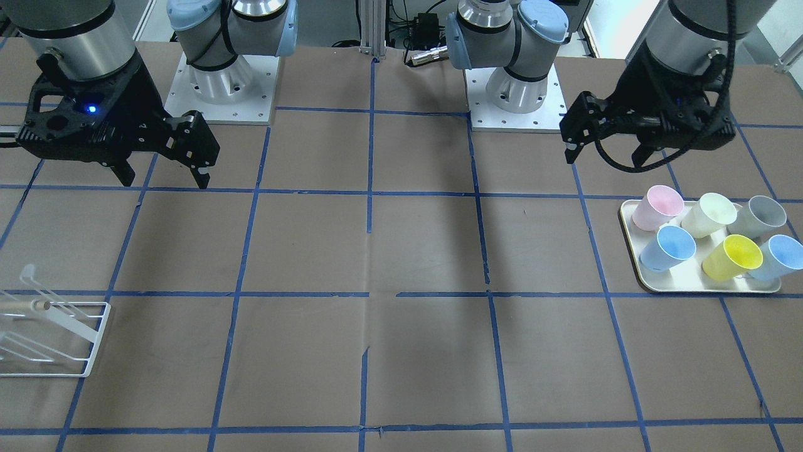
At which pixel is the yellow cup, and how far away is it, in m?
(736, 255), 0.885 m
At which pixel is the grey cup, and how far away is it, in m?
(758, 218), 0.914 m
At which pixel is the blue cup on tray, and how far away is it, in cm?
(784, 251), 88.3 cm
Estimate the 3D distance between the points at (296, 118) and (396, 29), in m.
1.463
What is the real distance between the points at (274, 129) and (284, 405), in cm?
62.7
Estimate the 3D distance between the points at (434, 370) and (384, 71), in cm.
77.7
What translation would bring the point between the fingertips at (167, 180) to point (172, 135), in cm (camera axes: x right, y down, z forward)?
4.7, -3.9, -7.6
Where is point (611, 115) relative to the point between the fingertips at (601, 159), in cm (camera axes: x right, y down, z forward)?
-2.8, -3.6, -8.6
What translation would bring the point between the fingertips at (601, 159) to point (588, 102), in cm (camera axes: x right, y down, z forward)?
-5.7, -4.8, -9.4
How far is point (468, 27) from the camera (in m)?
0.899
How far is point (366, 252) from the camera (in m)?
0.896
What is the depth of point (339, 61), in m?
1.174
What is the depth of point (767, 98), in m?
1.178
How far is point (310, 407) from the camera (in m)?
0.746
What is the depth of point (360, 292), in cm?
85.6
